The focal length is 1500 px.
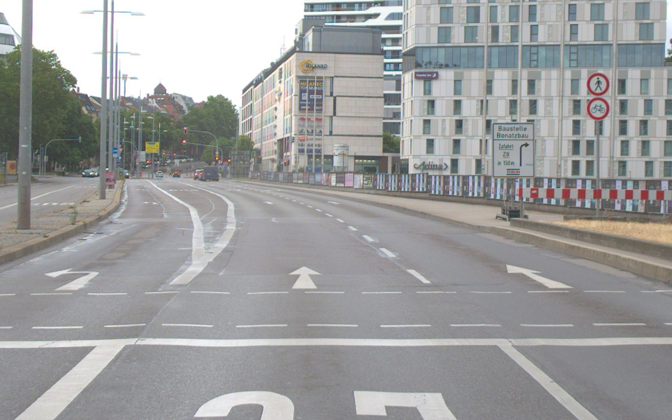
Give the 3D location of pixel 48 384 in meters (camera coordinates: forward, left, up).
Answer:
(10.89, 2.08, -1.25)

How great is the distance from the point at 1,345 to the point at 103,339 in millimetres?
964

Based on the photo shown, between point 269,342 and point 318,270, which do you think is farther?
point 318,270

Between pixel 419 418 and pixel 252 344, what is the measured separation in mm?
4111

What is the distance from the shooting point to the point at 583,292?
18.7 metres

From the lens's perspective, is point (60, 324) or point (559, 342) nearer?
point (559, 342)

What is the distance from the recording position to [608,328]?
47.7 feet

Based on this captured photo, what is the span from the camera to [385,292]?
18821 millimetres

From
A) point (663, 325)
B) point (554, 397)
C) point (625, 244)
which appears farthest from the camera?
point (625, 244)

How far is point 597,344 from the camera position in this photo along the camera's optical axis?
522 inches

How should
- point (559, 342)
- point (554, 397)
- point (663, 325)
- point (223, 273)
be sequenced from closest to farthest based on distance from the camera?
point (554, 397) → point (559, 342) → point (663, 325) → point (223, 273)

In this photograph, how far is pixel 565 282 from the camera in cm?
2016

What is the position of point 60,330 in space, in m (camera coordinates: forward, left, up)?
(14.54, 2.66, -1.15)

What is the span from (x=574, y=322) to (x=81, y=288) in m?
7.04

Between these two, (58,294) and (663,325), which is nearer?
(663,325)

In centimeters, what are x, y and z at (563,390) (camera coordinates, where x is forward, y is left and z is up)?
(1040, -157, -124)

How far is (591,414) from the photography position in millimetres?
9418

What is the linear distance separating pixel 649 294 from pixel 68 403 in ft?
33.8

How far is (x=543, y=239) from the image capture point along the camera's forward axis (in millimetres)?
31863

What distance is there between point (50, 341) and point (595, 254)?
1464cm

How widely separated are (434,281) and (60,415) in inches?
464

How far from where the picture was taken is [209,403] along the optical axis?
9906mm

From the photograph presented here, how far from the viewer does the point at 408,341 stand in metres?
13.4
